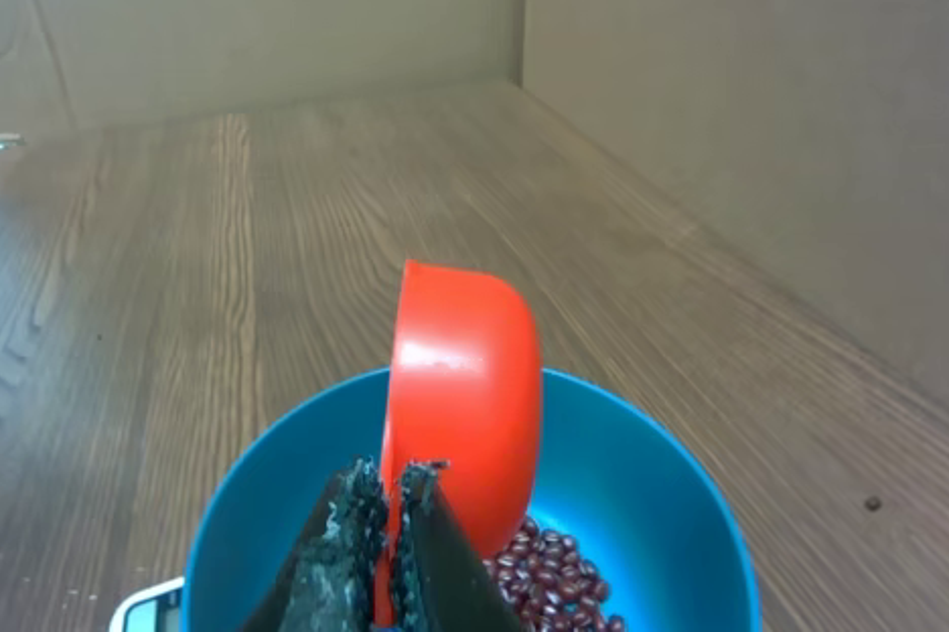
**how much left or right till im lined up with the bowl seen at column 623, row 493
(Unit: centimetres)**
right by 8.3 centimetres

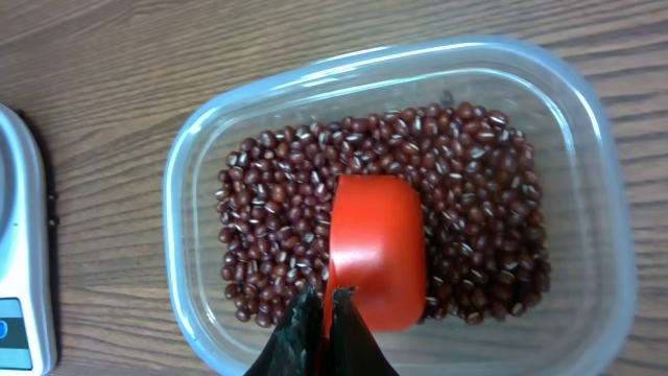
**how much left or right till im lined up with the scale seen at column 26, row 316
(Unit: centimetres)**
left by 22.1 centimetres

